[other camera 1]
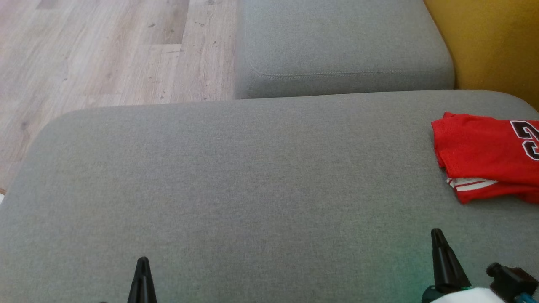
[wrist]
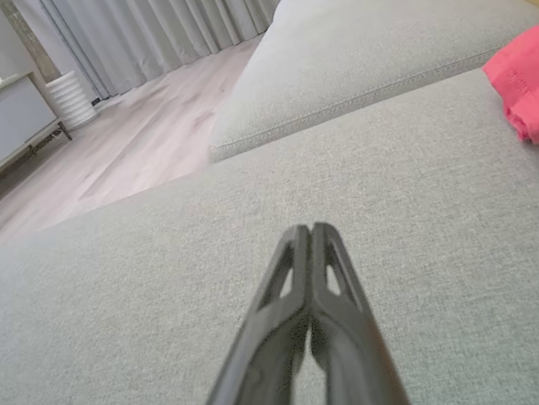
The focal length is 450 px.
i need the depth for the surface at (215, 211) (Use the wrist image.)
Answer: 0.37 m
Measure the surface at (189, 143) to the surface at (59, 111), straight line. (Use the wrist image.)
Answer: 1.66 m
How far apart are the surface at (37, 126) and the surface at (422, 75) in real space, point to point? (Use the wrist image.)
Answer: 2.82 m
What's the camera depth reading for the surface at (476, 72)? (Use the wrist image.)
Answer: 0.42 m
